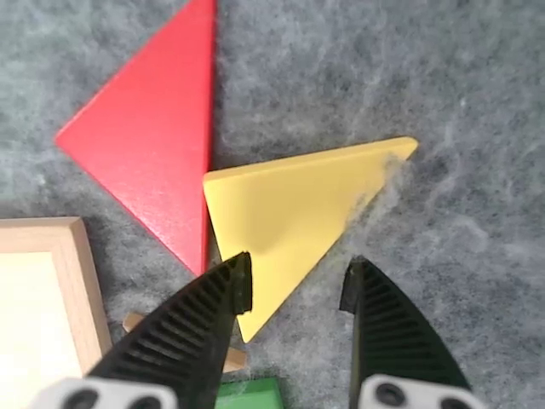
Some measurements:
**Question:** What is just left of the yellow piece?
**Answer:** A red triangle

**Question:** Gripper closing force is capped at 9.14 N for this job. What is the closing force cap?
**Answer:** 9.14 N

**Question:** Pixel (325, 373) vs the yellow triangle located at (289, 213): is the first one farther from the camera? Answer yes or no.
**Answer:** yes

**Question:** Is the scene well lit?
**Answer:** Yes, it's brightly lit

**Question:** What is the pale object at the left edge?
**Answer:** It looks like a light wooden tray or box with a raised rim.

